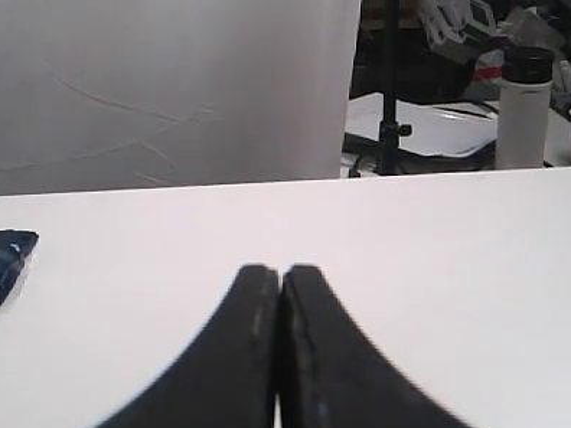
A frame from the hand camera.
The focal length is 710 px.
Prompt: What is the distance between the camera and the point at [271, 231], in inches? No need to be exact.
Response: Around 24 in.

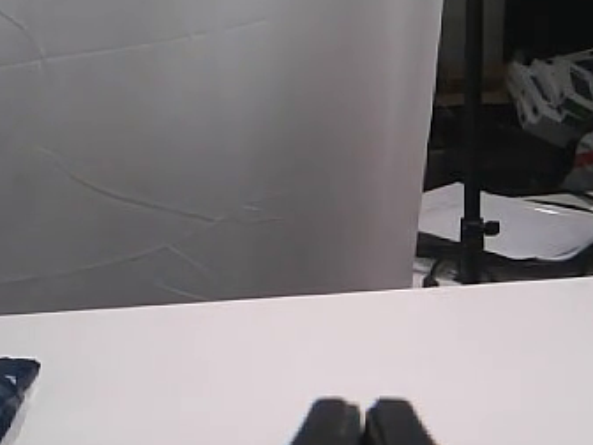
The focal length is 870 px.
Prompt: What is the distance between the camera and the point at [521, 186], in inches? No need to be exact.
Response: Around 129 in.

